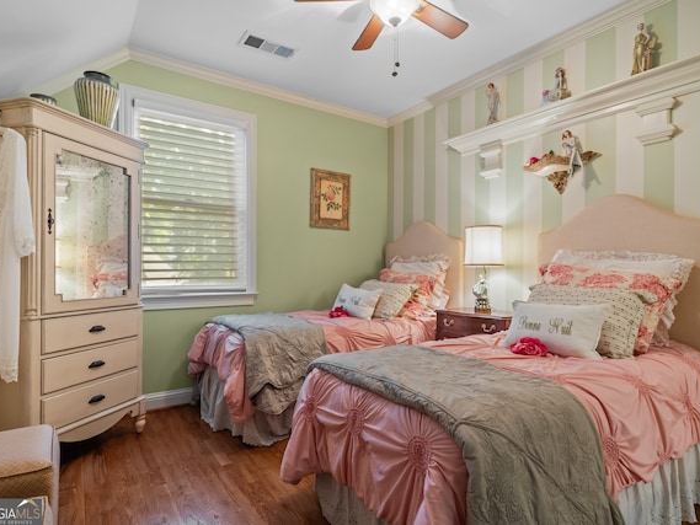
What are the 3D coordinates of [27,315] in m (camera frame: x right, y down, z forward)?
(-1.59, 0.26, 2.03)

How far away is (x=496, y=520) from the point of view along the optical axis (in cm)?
102

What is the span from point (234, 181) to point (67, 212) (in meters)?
1.52

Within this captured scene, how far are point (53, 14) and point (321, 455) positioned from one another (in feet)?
8.41

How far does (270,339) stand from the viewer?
2.56 meters

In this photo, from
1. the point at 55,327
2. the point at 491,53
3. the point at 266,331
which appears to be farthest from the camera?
the point at 491,53

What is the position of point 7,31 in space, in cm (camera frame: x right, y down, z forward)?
(-168, -114, 203)

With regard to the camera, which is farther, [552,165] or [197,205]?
[197,205]

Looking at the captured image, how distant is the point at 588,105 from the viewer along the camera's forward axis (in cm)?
265

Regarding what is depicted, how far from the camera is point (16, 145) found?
1946 mm

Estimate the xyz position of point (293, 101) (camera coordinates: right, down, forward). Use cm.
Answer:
(-54, -153, 387)

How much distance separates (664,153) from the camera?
2362 mm

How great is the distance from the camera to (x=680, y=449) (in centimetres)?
156

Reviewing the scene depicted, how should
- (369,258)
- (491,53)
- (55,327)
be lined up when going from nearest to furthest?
(55,327) < (491,53) < (369,258)

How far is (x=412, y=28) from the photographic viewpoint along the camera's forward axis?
2.76m

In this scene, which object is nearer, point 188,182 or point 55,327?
point 55,327

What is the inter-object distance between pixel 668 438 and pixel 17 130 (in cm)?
318

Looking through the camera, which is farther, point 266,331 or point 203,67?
point 203,67

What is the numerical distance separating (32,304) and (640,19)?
12.3ft

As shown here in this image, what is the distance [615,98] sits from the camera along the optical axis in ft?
8.27

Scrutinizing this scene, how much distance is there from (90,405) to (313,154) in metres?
2.74

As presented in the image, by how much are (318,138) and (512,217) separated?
200cm

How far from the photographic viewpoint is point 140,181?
9.03 feet
